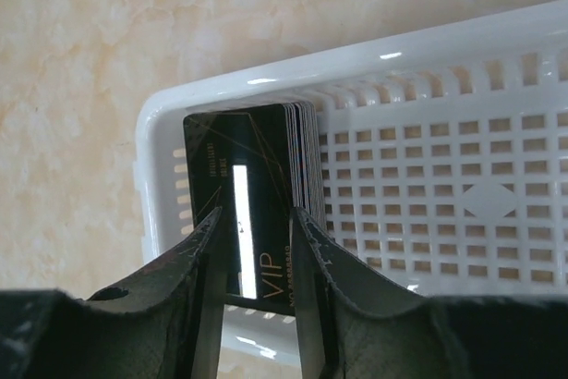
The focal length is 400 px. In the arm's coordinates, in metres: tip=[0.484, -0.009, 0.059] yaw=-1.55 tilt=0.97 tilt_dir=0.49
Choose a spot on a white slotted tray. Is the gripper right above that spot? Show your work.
White slotted tray: at (432, 46)
Spot straight below the gripper: (269, 212)
Gap right in the image: about 0.060 m
Gap up in the image: about 0.055 m
Image right, in the arm's axes = (cos(yaw), sin(yaw)) = (cos(-1.55), sin(-1.55)) = (0.021, -1.000)
Image up, in the arm's axes = (-sin(yaw), cos(yaw)) = (1.000, 0.021)
Move = gap right * image right + gap up * image up = 0.060 * (0.021, -1.000) + 0.055 * (1.000, 0.021) = (0.056, -0.059) m
Goal = tip + move = (0.484, -0.009) + (0.056, -0.059) = (0.540, -0.068) m
Distance to move = sqrt(0.056^2 + (-0.059)^2) = 0.081 m
Lined up (within 0.02 m)? 0.081 >= 0.02, so no
